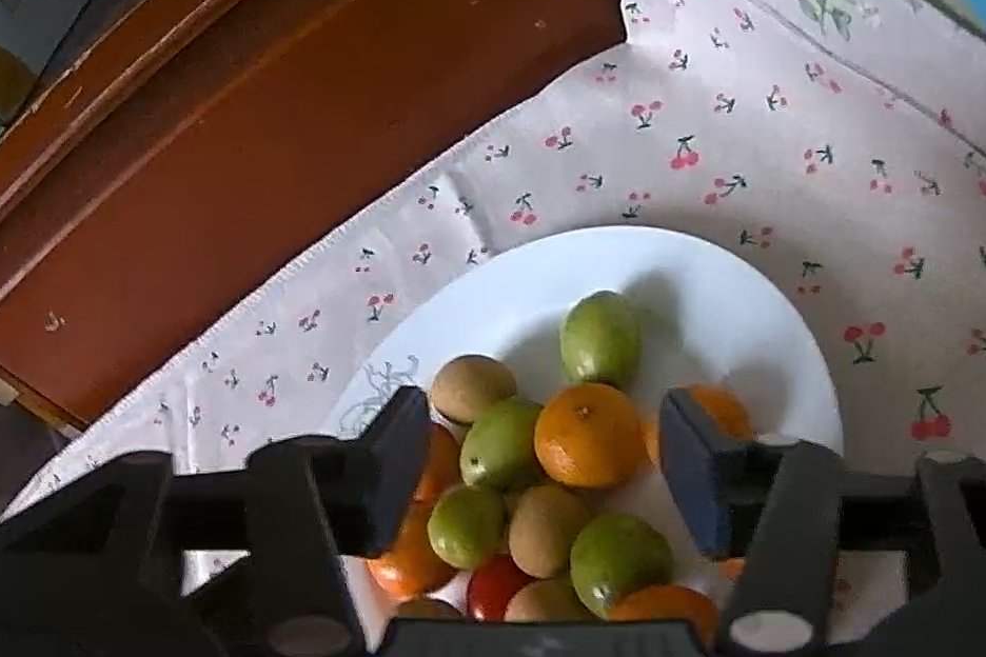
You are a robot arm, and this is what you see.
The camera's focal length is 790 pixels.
Which of the image's two halves, right or left, should you print if you want the part of the white plate at (716, 323) in the print?
=> right
With x increasing rightward, is the step dx from the white plate at (716, 323) to the image centre positive?
=> no
